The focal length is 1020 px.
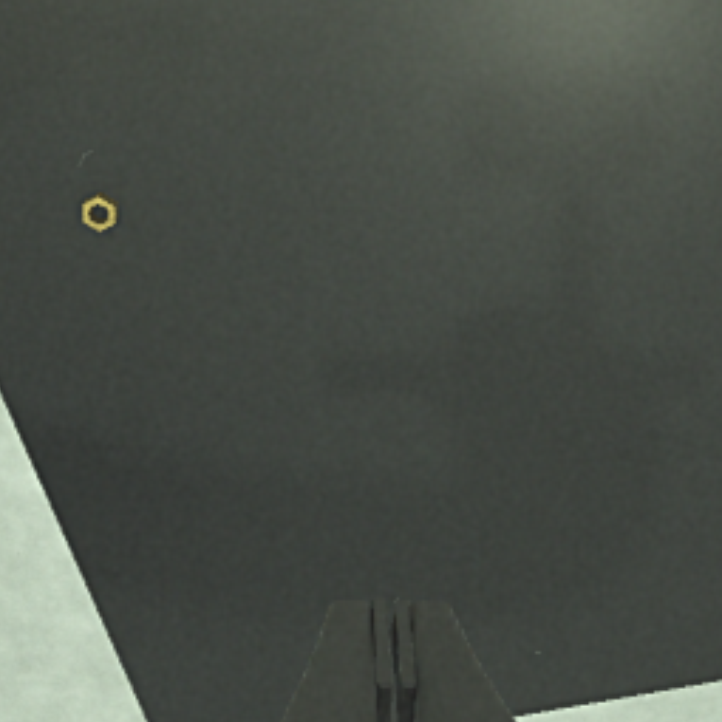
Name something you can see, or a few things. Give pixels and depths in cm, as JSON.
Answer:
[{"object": "nut", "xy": [89, 213], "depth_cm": 41.4}]

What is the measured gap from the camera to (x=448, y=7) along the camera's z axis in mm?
384

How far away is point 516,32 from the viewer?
39.0cm

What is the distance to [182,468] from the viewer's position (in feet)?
1.575

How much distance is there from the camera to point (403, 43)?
390mm

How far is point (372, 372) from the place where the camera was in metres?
0.459

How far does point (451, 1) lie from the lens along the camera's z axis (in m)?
0.383

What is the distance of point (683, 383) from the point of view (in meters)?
0.466

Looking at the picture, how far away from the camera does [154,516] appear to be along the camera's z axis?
0.493 meters
